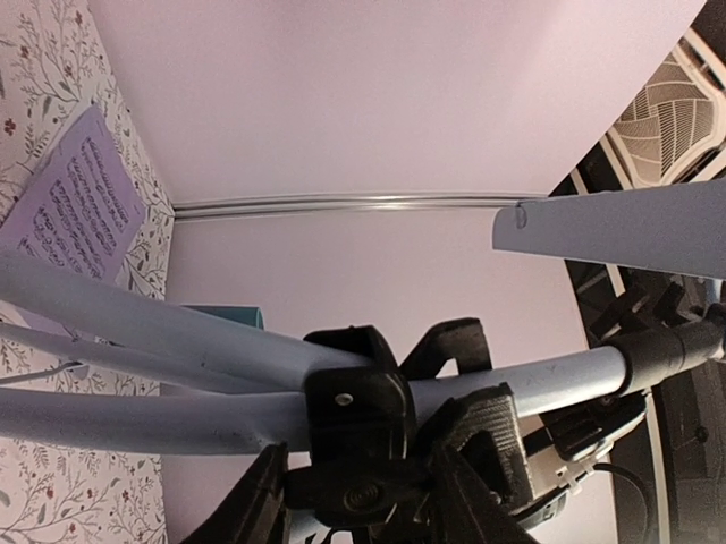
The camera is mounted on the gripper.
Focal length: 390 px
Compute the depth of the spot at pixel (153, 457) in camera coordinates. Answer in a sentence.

I'd estimate 529 mm.

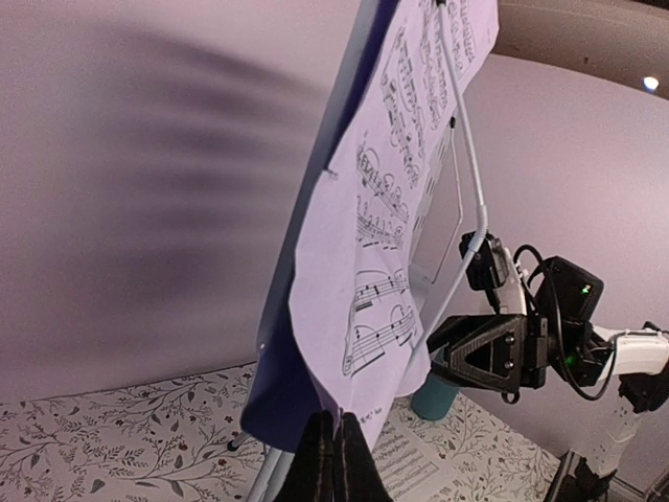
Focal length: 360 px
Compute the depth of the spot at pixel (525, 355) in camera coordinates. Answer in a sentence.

I'd estimate 265 mm.

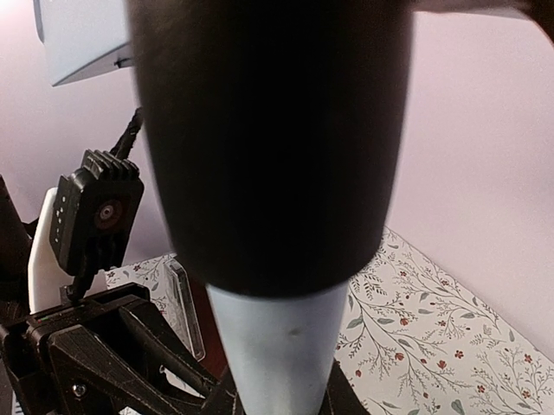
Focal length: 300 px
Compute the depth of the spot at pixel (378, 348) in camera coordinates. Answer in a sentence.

I'd estimate 417 mm.

